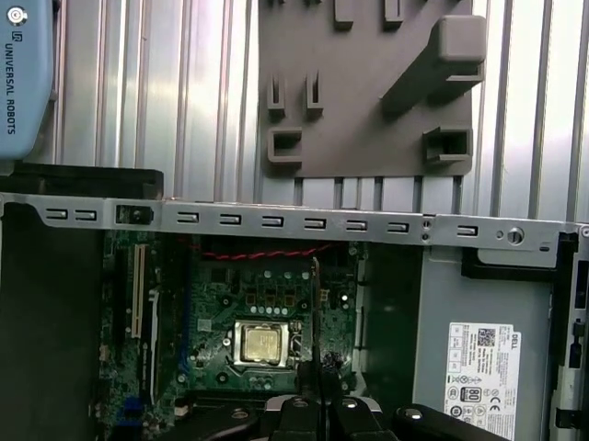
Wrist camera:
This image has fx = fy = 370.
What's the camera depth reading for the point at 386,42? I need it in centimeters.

About 35.1 cm.

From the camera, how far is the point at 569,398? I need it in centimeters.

Around 20.2 cm.

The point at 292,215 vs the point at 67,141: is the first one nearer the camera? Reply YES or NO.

YES.

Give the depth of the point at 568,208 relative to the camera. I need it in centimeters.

I'd estimate 36.4 cm.

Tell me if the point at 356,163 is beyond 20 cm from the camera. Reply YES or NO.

YES.

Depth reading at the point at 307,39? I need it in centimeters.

Its depth is about 35.0 cm.

